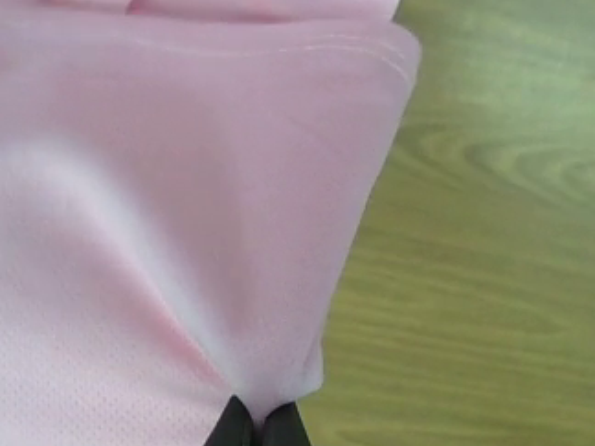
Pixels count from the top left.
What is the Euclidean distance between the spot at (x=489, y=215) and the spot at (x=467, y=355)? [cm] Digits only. 7.7
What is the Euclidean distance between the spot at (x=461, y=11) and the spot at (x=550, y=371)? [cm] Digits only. 17.9
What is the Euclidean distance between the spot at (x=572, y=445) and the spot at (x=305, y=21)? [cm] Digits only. 26.2
